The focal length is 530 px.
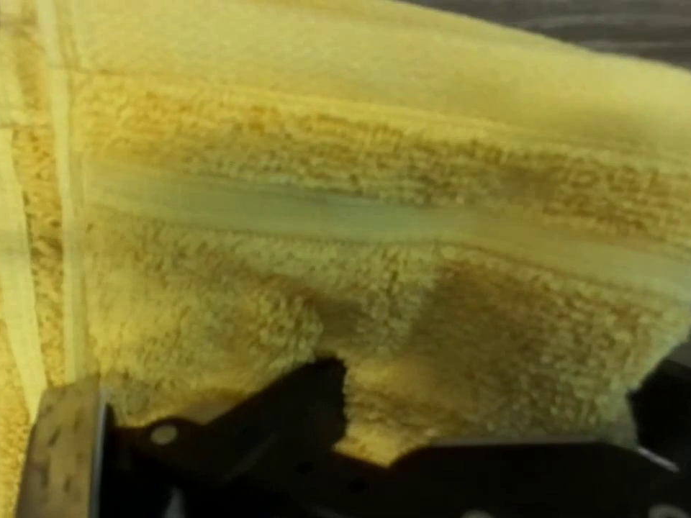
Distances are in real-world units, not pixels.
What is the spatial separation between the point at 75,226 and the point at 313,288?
0.176 feet

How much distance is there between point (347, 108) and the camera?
112mm

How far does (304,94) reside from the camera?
111mm

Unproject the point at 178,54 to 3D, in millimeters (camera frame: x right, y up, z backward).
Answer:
(-34, 42, -111)

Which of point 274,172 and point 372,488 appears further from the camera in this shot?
point 274,172

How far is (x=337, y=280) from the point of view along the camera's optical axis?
0.12 metres

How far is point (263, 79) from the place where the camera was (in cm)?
11.1

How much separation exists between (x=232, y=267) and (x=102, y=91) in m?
0.05

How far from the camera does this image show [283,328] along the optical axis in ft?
0.41

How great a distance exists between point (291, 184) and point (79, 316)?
0.06 meters

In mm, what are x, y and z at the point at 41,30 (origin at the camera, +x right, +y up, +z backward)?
(-62, 47, -111)

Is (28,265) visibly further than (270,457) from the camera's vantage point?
Yes

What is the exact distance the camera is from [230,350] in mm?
126

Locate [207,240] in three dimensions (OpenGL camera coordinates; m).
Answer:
(-0.030, 0.004, -0.119)

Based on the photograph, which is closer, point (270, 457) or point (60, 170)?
point (270, 457)

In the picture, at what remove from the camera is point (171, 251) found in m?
0.12

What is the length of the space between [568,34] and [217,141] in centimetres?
8.4

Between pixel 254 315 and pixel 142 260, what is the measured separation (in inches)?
1.08

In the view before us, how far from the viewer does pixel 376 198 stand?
0.12 m

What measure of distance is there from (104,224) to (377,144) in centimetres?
6.2

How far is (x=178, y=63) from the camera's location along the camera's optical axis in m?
0.11
